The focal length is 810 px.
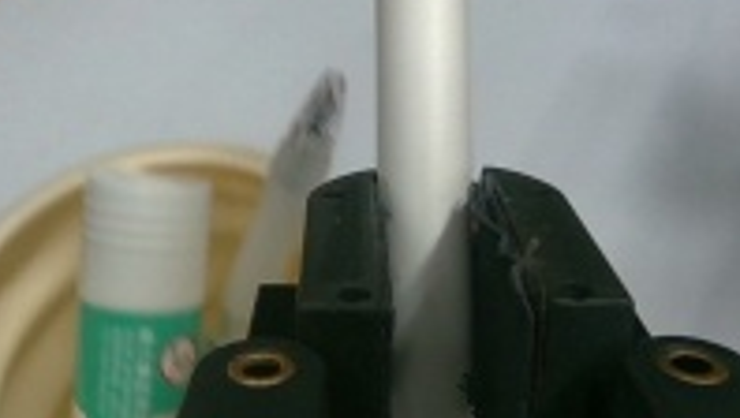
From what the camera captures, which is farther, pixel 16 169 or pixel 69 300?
pixel 16 169

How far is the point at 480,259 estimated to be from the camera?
0.293 feet

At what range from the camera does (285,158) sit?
0.160 m

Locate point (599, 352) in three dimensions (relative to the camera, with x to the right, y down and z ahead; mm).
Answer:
(21, 13, 74)

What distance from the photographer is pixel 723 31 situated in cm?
34.5

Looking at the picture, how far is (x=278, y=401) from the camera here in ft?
0.213

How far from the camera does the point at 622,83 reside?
0.328 meters

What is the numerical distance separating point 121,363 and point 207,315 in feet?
0.068

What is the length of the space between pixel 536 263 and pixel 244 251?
100 mm

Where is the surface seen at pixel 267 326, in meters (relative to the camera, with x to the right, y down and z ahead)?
(-0.011, 0.013, 0.090)

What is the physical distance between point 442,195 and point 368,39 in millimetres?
261

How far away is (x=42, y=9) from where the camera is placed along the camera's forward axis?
1.162ft

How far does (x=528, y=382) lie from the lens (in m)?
0.075

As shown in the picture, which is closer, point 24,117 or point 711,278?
point 711,278

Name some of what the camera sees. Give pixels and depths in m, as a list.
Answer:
- green-and-white glue stick (140, 307): 0.157 m
- silver-white pen (420, 46): 0.093 m

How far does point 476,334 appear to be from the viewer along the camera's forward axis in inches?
3.62

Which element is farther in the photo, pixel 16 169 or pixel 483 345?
pixel 16 169

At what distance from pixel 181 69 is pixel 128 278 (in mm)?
193
